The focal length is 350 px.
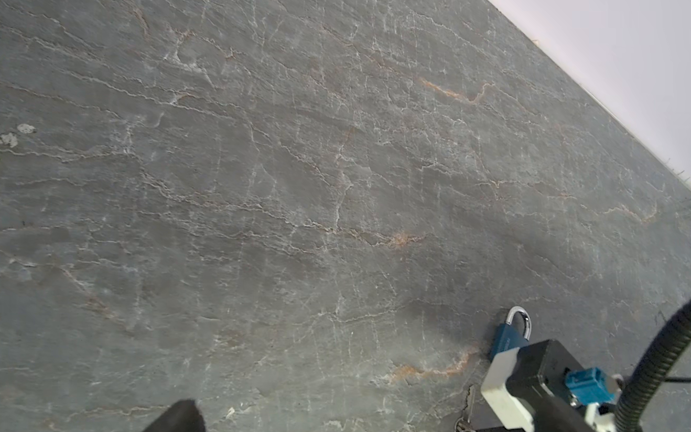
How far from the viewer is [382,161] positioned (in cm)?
31.9

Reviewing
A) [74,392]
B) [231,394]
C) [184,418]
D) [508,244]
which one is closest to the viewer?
[184,418]

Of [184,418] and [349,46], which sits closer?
[184,418]

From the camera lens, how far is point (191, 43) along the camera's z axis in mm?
265

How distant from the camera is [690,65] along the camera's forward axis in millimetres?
507

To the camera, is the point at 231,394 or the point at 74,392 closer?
the point at 74,392

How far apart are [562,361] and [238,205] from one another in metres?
0.22

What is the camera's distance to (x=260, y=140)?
10.63 inches

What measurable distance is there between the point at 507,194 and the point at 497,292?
10.8 centimetres

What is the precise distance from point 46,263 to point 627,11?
0.68m

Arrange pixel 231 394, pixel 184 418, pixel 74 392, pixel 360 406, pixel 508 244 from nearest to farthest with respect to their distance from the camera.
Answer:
pixel 184 418 < pixel 74 392 < pixel 231 394 < pixel 360 406 < pixel 508 244

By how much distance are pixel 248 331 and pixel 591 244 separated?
1.433 feet

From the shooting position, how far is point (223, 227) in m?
0.24

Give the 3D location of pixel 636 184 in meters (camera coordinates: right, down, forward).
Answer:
(0.468, -0.047, 0.547)

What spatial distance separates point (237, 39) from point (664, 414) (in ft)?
2.05

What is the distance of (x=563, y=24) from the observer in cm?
50.8

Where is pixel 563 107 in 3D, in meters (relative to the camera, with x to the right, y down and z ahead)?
(0.313, -0.145, 0.496)

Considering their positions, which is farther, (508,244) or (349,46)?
(508,244)

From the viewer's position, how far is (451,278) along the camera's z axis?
1.054 ft

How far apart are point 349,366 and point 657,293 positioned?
0.51m

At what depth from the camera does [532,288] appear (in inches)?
14.54

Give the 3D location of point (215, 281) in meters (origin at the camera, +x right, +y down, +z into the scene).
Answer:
(-0.083, 0.040, 0.231)

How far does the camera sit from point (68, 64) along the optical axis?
0.739ft
